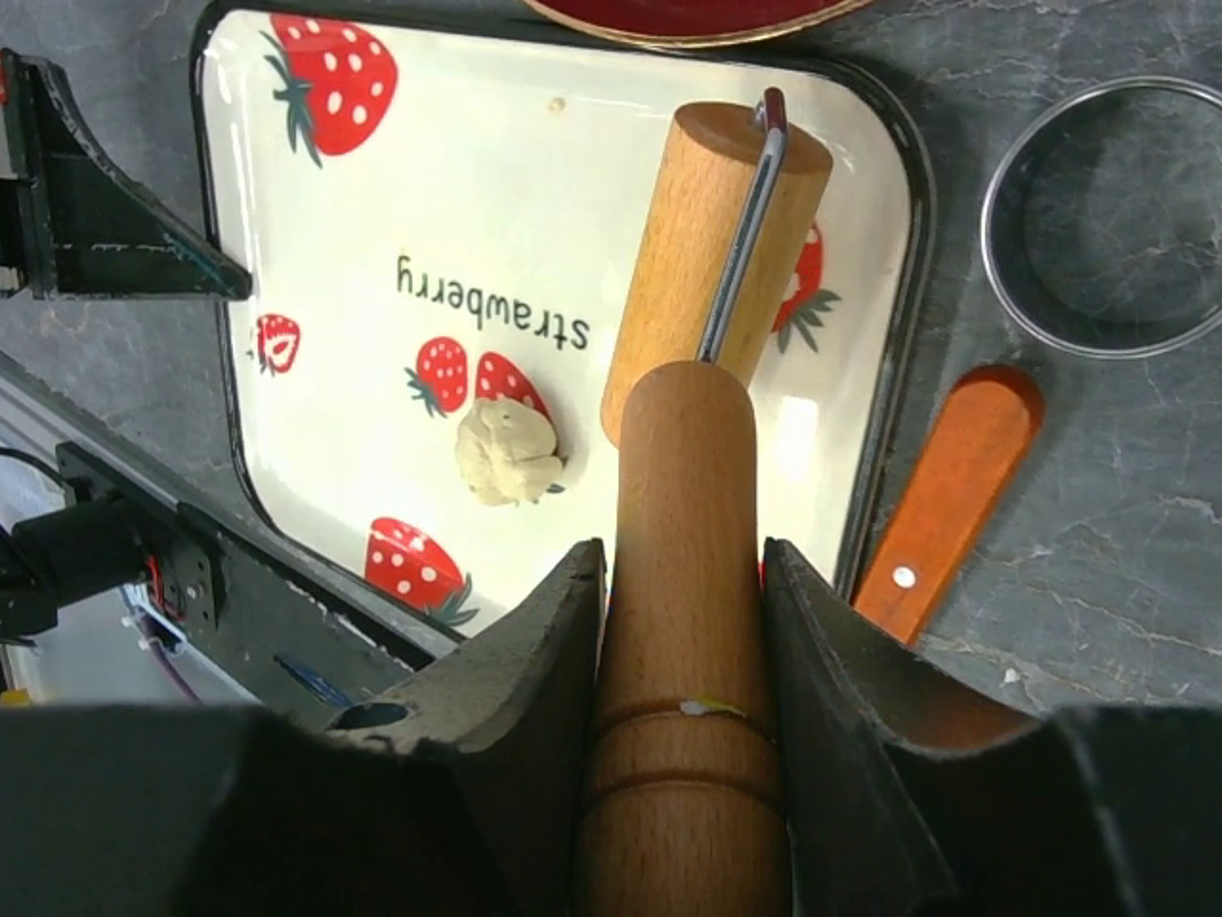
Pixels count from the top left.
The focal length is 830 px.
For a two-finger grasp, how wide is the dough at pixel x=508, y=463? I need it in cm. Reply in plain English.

roughly 4.3cm

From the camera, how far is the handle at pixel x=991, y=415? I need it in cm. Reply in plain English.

I'd estimate 22.7cm.

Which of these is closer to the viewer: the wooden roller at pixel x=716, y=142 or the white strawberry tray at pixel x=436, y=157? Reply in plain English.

The wooden roller sits closer.

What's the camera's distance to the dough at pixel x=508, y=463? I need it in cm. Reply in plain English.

Roughly 32.7cm.

